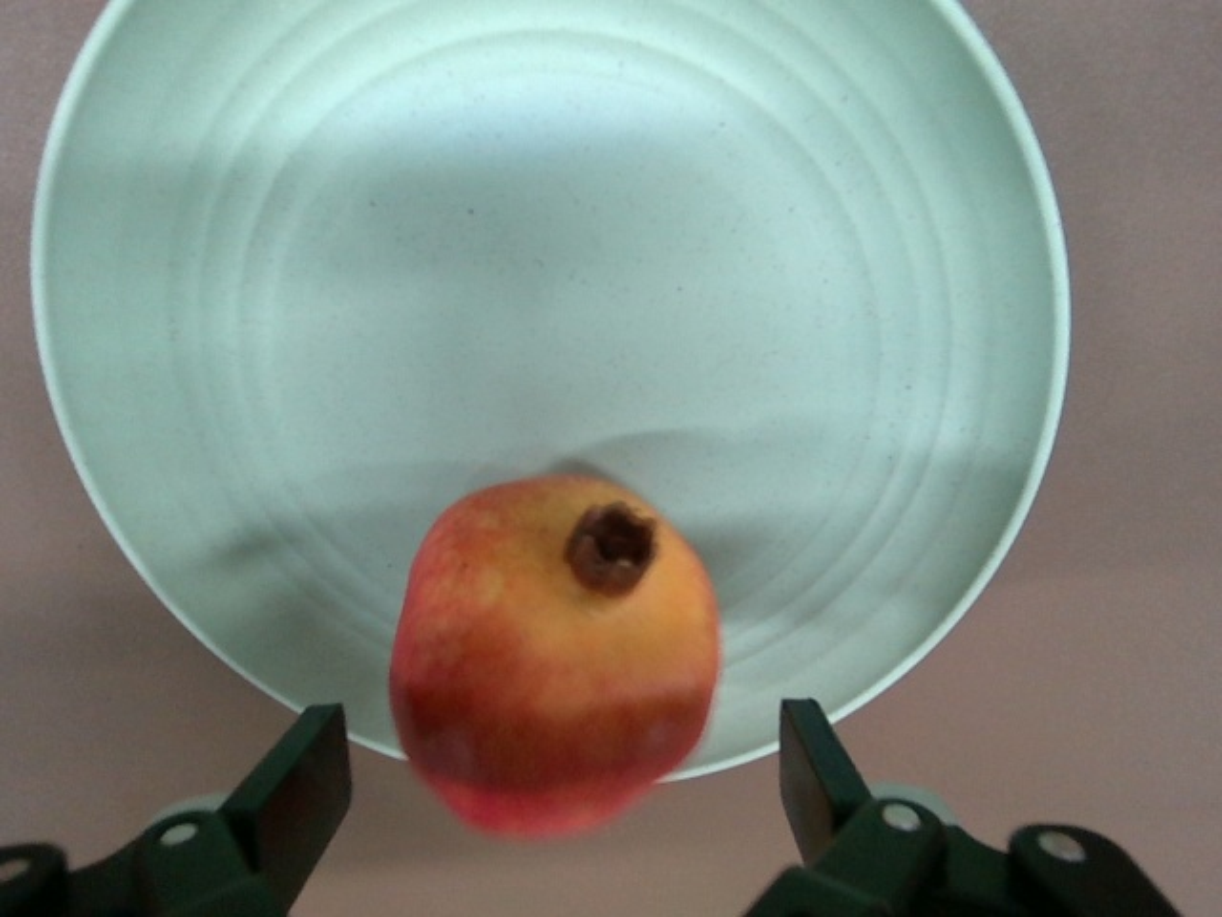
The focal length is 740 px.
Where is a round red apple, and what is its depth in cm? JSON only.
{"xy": [552, 650], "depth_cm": 15.4}
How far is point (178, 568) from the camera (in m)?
0.191
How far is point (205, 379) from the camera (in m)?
0.176
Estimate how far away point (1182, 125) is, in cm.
15.3
